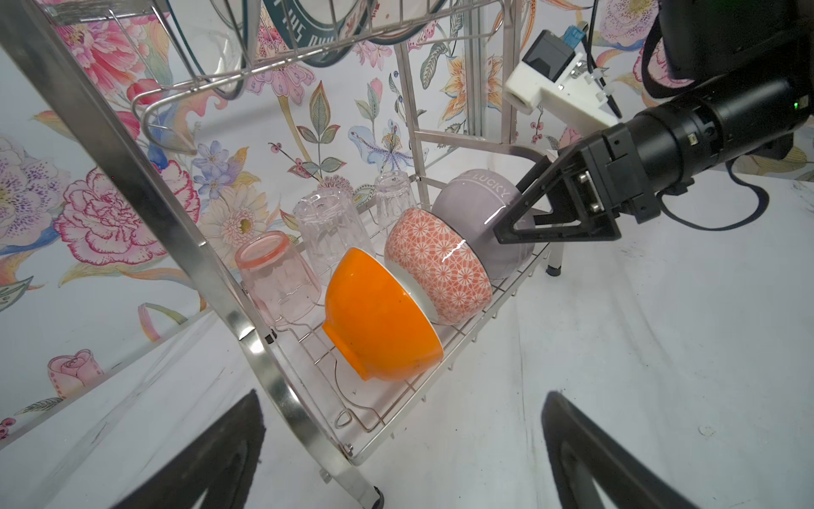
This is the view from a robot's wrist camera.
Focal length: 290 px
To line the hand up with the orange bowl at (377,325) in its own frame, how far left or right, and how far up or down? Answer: It's 0.017 metres to the left and 0.057 metres down in the gripper's frame.
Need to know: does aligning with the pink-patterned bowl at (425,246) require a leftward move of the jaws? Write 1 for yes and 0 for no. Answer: 0
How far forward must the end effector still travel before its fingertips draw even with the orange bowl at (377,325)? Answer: Something like 0.105 metres.
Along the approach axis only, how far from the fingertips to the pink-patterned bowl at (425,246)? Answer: Approximately 0.153 metres.
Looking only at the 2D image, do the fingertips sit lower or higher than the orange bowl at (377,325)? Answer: In the 2D image, the fingertips appear lower than the orange bowl at (377,325).
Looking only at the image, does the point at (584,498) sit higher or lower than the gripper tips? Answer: In the image, the point at (584,498) appears lower than the gripper tips.
